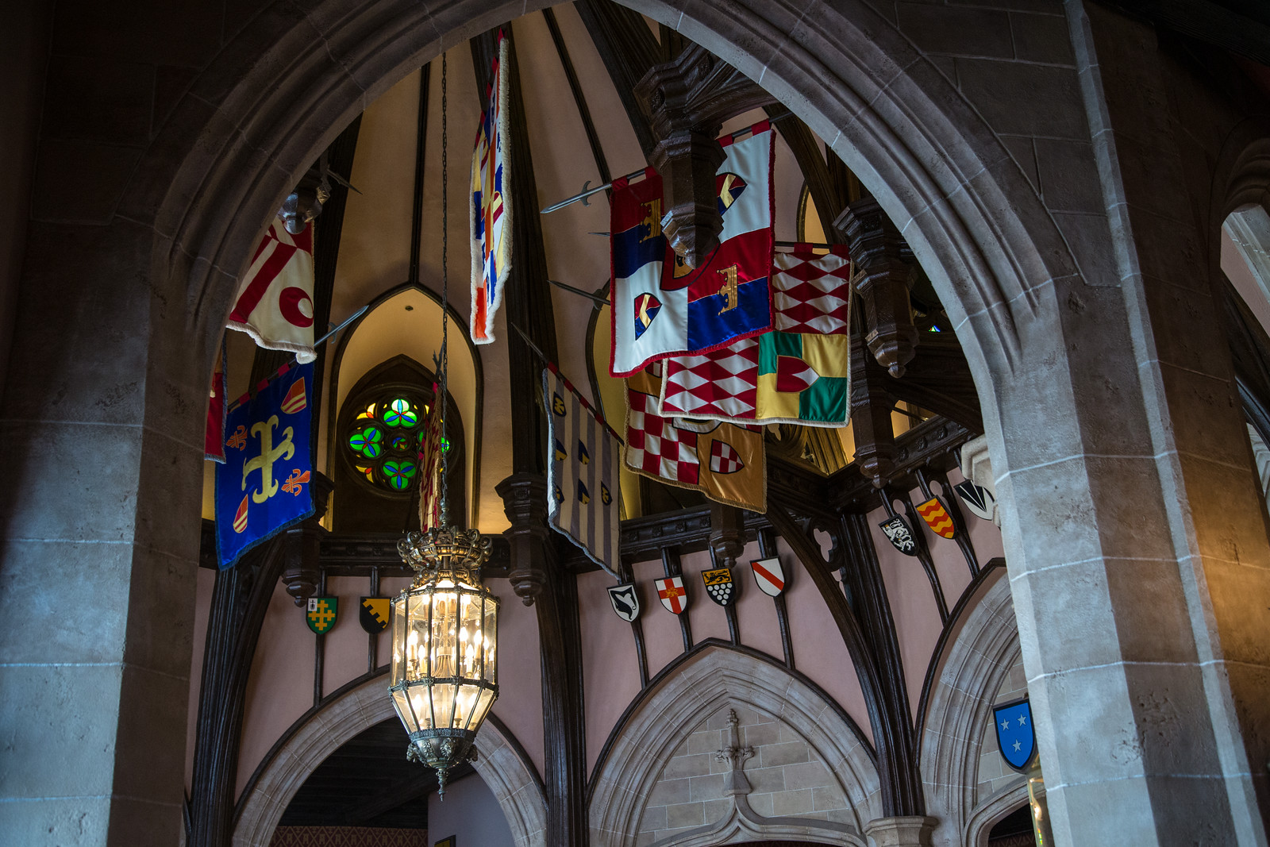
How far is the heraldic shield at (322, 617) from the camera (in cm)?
1016.4
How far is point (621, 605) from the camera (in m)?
10.391
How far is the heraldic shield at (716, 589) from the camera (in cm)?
1009.4
